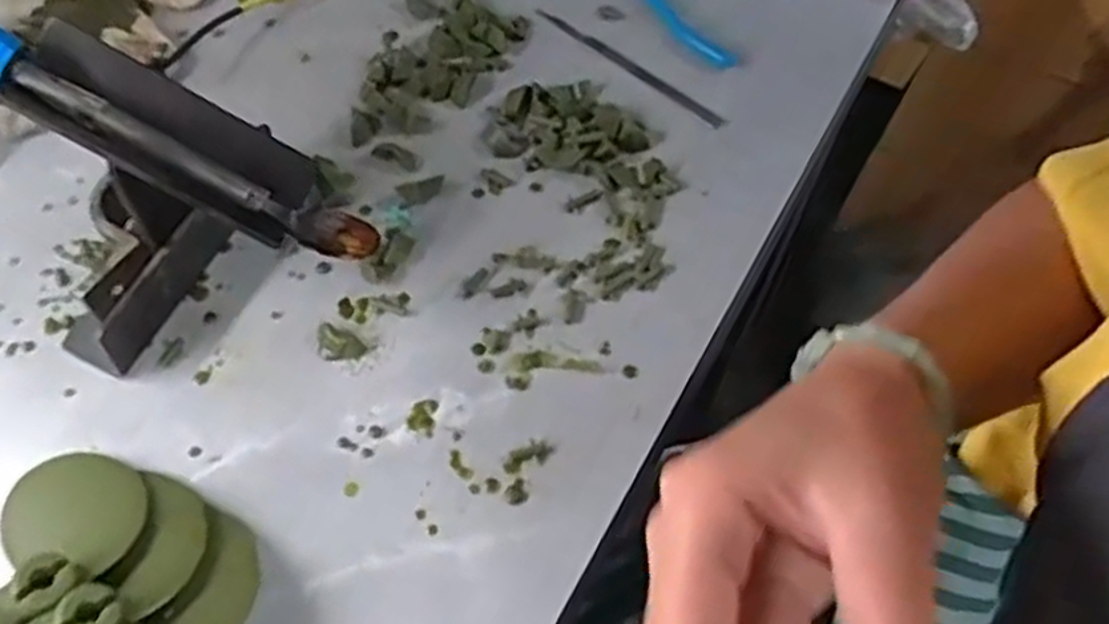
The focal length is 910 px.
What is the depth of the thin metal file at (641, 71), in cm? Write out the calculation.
Edge pixels: (540, 10), (722, 125)
Actual size ≈ 13.2 cm
Size in the image = √((722 - 540)² + (125 - 10)²) = 215 px
Distance = focal length × actual size / size in the image = 910 × 13.2 / 215 = 55.9 cm
